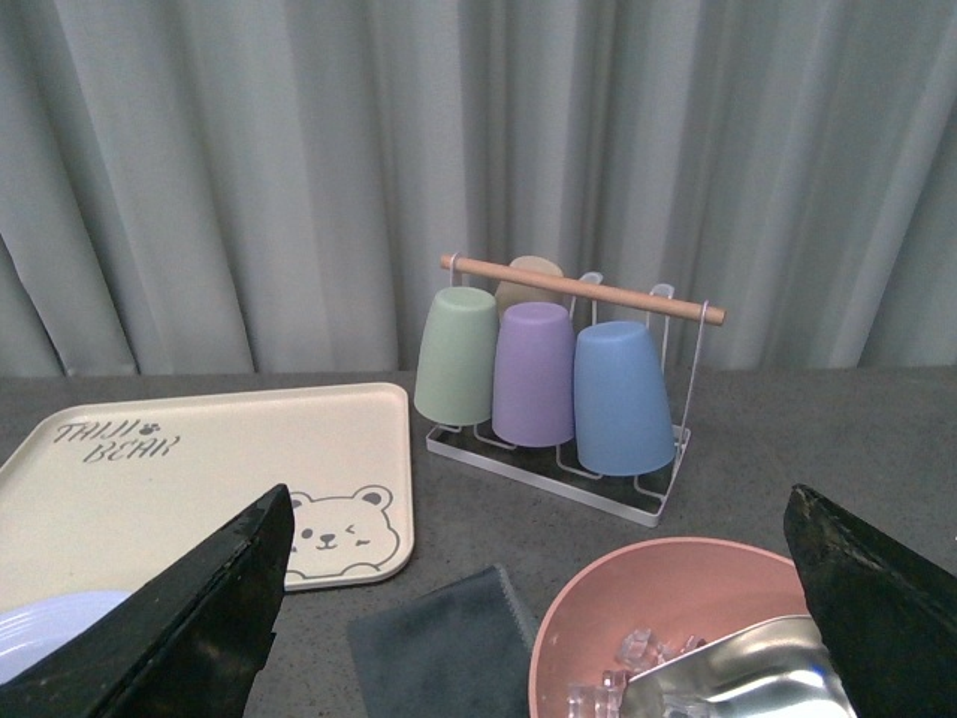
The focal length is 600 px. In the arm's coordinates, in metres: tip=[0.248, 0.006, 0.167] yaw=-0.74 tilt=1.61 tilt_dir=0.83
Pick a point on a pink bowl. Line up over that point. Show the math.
Pink bowl: pixel (658, 597)
Spot straight below the gripper: below the picture
Gap right in the picture: about 0.093 m
Gap up in the picture: about 0.172 m
Picture right, in the arm's axes = (cos(yaw), sin(yaw)) = (cos(-0.74), sin(-0.74)) = (0.738, -0.674)
Picture up, in the arm's axes = (-sin(yaw), cos(yaw)) = (0.674, 0.738)
Move = gap right * picture right + gap up * picture up = 0.093 * (0.738, -0.674) + 0.172 * (0.674, 0.738) = (0.185, 0.064) m
New position = tip + move = (0.248, 0.006) + (0.185, 0.064) = (0.433, 0.070) m
Length of the move = sqrt(0.185^2 + 0.064^2) = 0.196 m
Lined up to begin with (within 0.02 m)? 0.196 >= 0.02, so no
